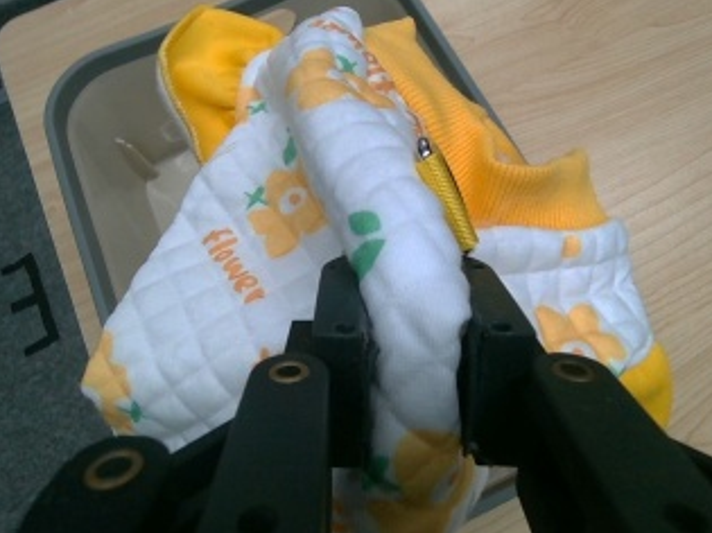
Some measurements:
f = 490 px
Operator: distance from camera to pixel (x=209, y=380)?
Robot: Roughly 9.9 centimetres from the viewpoint.
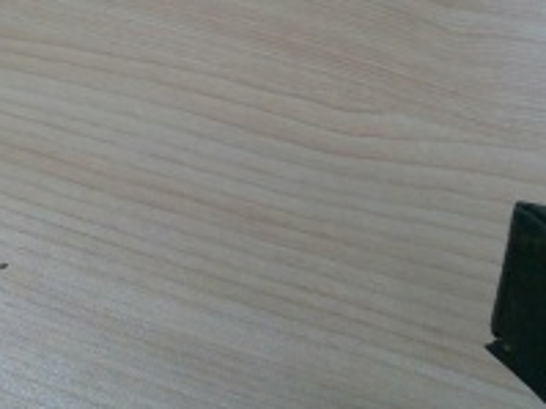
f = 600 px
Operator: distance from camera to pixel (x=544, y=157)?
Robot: Roughly 18.1 centimetres from the viewpoint.
